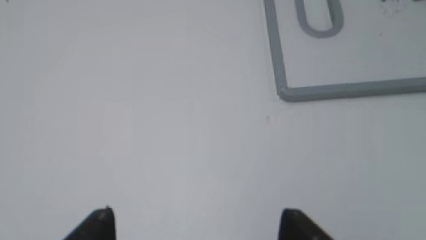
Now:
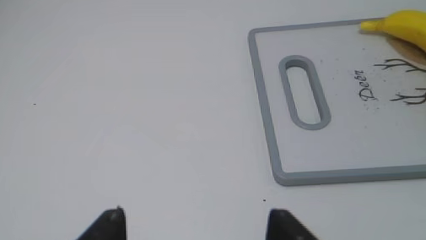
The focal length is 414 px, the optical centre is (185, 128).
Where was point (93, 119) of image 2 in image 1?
[76, 26]
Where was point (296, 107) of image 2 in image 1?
[305, 10]
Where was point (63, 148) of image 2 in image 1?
[45, 61]
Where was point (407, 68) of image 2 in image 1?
out of view
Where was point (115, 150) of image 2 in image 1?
[104, 62]
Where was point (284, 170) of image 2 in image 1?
[289, 85]
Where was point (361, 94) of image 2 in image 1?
out of view
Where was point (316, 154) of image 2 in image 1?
[325, 65]
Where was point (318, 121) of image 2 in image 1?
[329, 26]
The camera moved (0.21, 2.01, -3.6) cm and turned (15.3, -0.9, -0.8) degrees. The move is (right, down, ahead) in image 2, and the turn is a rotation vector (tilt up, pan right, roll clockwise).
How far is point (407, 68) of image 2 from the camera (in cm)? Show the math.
Same point in image 1: out of view, so can't triangulate
Estimated depth ≈ 45.6 cm
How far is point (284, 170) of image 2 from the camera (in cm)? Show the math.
Same point in image 1: (289, 85)
Lens distortion: small
Corrected for the turn = (289, 85) rotated by (-15.3, 0.9, 0.8) degrees = (297, 198)
Shift in y = 198 - 170 = 28 px
Pixels from centre = 198 - 128 = 70 px
Depth = (focal length · move down - pixels from centre · move ahead) / shift = (414 · 2.01 - 70 · (-3.6)) / 28 = (832.14 - (-252)) / 28 = 1084.14 / 28 = 38.7 cm
